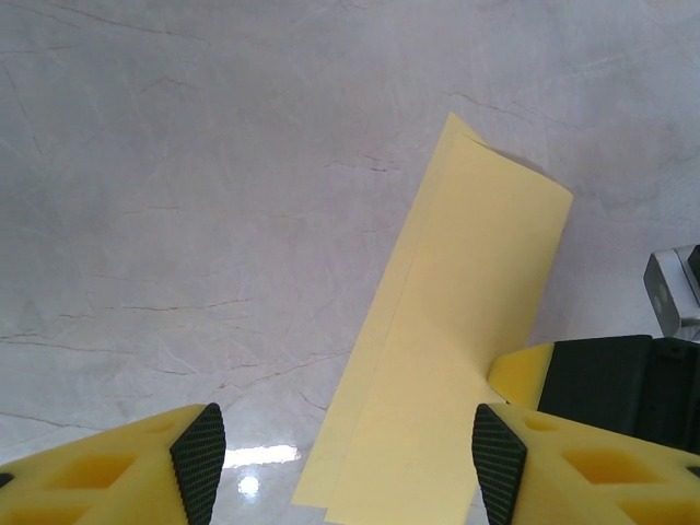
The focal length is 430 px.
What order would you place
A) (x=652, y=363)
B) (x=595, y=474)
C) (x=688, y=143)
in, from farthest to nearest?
(x=688, y=143) > (x=652, y=363) > (x=595, y=474)

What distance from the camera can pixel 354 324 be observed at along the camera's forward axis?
19.2 centimetres

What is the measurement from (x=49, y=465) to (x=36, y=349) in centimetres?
7.9

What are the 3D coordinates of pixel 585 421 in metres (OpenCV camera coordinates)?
(0.097, 0.063, 0.171)

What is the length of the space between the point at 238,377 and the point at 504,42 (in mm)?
214

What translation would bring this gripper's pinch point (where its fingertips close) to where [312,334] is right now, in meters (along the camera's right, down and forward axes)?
(-0.014, -0.006, 0.088)

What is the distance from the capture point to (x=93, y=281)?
0.441 ft

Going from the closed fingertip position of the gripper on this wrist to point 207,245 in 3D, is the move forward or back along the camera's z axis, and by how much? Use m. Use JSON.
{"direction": "forward", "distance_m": 0.060}

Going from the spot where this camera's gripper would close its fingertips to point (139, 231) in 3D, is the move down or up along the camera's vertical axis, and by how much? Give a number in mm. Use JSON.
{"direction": "up", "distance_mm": 46}

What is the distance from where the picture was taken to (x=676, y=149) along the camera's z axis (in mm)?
357

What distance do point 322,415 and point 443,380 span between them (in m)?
0.075

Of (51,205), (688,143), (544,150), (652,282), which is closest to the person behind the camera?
(51,205)

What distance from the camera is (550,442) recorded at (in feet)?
0.230

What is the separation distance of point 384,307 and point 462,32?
5.50 inches

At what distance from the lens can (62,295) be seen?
0.427 feet

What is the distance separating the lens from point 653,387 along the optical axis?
0.167m

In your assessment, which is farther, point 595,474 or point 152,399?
point 152,399

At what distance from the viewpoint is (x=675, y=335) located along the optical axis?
0.217 m

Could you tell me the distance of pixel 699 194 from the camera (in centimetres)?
39.4

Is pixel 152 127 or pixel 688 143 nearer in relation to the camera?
pixel 152 127

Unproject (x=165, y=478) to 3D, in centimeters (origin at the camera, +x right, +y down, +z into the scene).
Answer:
(-2.8, 3.3, 6.6)

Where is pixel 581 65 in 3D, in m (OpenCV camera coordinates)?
(0.149, -0.125, 0.267)

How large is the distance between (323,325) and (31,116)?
4.83 inches

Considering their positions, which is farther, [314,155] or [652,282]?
[652,282]

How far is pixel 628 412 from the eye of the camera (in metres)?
0.164

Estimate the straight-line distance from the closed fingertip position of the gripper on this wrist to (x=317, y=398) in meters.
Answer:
0.097

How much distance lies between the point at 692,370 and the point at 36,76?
248mm
